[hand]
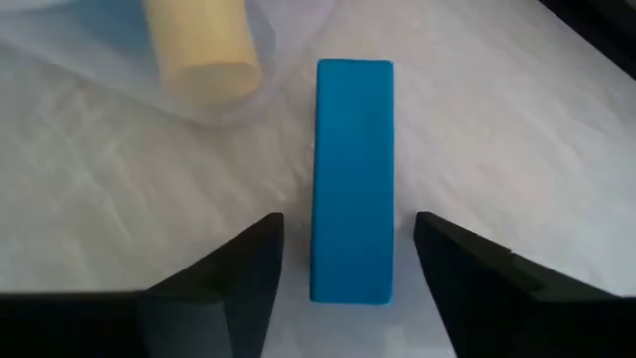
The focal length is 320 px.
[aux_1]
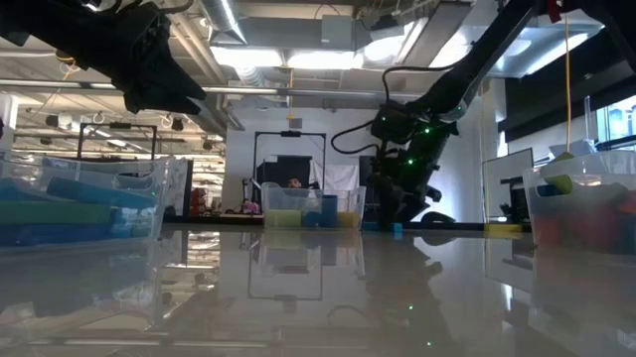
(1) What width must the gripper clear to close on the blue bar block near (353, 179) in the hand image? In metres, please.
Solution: 0.022 metres
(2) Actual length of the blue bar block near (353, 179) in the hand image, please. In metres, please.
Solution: 0.070 metres
